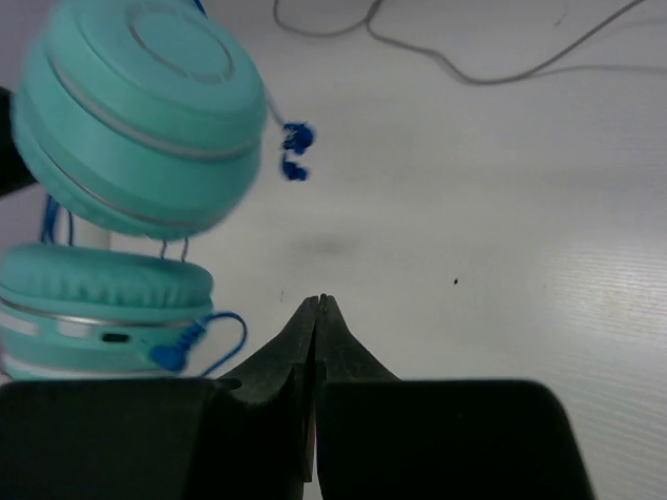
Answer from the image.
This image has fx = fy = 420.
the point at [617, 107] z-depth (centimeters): 34
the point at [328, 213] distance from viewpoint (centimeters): 45
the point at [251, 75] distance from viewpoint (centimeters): 14
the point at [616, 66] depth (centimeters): 35
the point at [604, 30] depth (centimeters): 37
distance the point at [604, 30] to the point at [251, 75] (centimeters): 38
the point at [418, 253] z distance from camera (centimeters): 38
